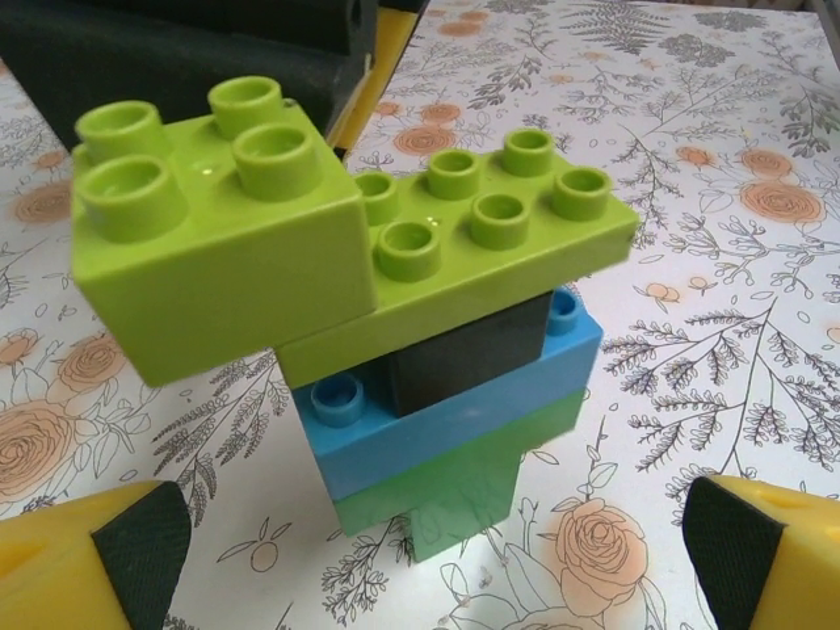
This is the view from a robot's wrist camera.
### Is pulling the black block at x=479, y=351 to the left in the photo a way to move it away from the light green lego brick at x=223, y=246?
A) yes
B) no
B) no

### Putting the black block at x=479, y=351 and the light green lego brick at x=223, y=246 in a lunchbox without changing their sideways order in the image, on which side does the black block at x=479, y=351 end up: left or right?
A) left
B) right
B) right

### If someone wrongly assumed the light green lego brick at x=223, y=246 and the black block at x=479, y=351 were equally far from the camera, would they underestimate or overestimate how big the black block at x=479, y=351 is compared with the light green lego brick at x=223, y=246?
A) underestimate
B) overestimate
A) underestimate

